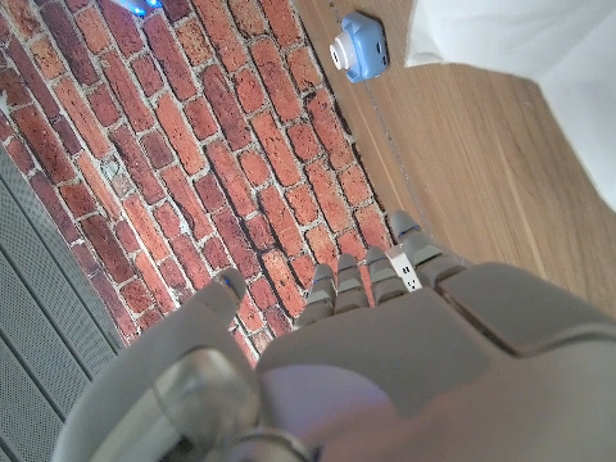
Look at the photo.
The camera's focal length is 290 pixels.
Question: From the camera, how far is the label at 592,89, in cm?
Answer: 13.7

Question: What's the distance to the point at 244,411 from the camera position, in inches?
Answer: 2.1

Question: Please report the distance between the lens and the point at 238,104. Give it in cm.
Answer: 69.9

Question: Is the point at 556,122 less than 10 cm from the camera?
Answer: nope

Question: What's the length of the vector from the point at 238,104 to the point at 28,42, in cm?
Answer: 53.1

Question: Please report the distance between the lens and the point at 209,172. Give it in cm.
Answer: 72.9

